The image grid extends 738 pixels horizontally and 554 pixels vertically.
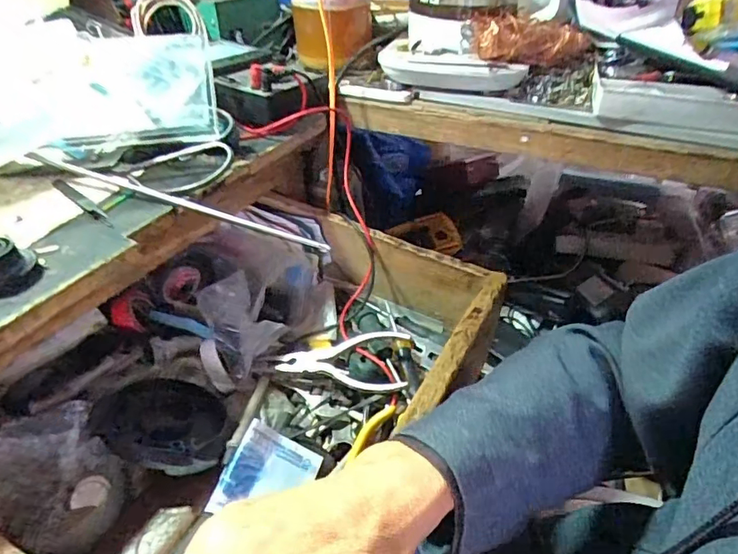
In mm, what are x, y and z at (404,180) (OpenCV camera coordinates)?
(69, -184, 993)

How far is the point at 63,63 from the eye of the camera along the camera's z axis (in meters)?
0.459

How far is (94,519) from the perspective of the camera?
38.3cm

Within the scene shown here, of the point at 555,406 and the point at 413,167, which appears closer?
the point at 555,406

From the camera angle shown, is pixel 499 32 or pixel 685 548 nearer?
pixel 685 548

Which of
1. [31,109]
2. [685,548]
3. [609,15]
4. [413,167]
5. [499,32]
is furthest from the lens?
[413,167]

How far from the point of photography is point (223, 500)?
0.372m

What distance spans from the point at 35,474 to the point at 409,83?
490mm

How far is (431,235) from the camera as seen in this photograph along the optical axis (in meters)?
0.920

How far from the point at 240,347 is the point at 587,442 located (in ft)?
1.035

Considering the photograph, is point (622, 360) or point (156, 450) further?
point (156, 450)

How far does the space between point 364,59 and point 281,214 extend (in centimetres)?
22.2

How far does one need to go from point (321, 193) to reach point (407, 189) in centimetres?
37.6

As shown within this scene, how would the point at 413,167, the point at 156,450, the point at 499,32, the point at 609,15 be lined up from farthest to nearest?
the point at 413,167 → the point at 609,15 → the point at 499,32 → the point at 156,450

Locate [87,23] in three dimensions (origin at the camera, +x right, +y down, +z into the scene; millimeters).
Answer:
(-302, -273, 581)

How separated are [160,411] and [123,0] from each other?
1.668 feet

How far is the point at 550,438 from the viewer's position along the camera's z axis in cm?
31.1

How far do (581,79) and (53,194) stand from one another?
1.729 feet

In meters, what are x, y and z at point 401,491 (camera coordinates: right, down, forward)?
(0.017, 0.107, 0.259)

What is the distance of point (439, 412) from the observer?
31.4cm

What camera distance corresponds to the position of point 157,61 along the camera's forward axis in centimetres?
47.6

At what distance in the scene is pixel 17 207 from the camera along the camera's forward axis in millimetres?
436

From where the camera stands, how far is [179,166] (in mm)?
483
